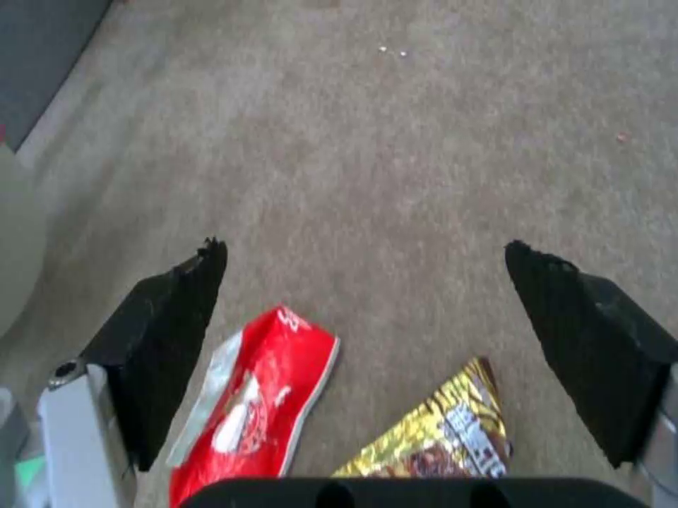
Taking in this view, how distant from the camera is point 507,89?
378 mm

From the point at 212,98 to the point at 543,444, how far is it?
52.3 centimetres

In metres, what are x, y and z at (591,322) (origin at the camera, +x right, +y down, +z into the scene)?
(0.063, 0.013, 0.085)

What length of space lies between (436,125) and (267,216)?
0.681 feet

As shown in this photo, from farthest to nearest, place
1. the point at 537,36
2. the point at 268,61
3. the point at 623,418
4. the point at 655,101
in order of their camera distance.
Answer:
the point at 268,61, the point at 537,36, the point at 655,101, the point at 623,418

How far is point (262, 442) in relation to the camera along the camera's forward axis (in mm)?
266

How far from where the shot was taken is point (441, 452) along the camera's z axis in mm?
247

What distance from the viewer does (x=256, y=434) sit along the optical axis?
0.27m

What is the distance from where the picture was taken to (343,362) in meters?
0.30

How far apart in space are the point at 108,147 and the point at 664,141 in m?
0.71

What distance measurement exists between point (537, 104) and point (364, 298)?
24.1 cm

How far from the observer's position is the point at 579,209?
0.30 metres

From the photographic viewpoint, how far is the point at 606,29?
1.228ft

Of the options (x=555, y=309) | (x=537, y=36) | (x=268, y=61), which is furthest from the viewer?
(x=268, y=61)

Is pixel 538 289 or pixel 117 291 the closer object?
pixel 538 289

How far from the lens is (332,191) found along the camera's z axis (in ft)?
1.27

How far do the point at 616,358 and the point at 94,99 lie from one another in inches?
30.71

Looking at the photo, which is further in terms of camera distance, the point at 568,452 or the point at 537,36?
the point at 537,36

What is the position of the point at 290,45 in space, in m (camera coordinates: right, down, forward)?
(-0.075, -0.241, 0.524)

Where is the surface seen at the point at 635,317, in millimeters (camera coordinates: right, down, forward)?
(70, 11, 80)

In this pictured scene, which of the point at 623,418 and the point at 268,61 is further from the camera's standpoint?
the point at 268,61

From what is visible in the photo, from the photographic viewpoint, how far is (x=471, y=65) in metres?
0.41

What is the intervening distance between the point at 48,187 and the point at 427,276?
600 mm
